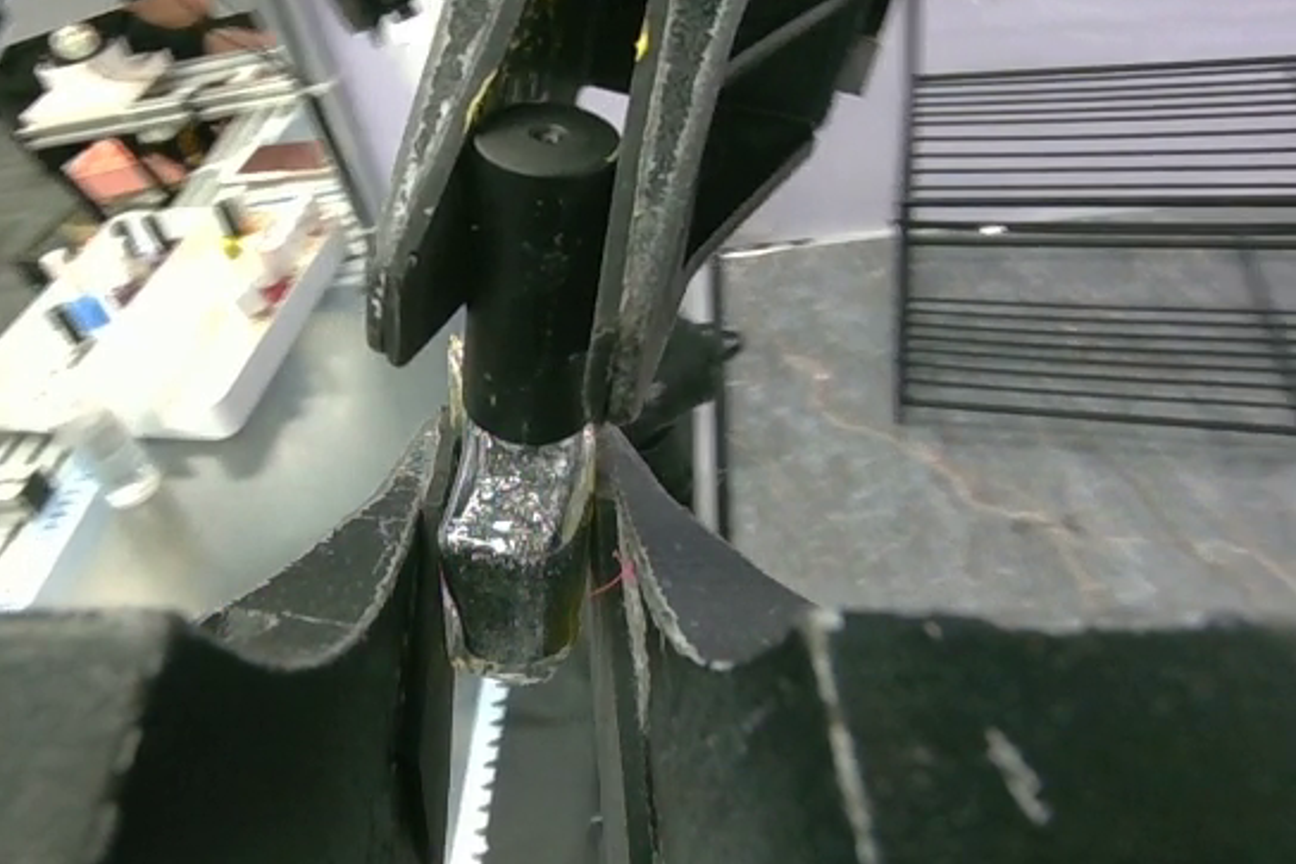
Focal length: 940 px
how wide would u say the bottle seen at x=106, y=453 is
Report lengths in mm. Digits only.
42
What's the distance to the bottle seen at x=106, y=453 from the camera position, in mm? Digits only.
660
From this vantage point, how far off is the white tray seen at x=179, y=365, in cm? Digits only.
75.0
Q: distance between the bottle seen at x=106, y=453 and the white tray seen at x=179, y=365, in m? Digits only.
0.109
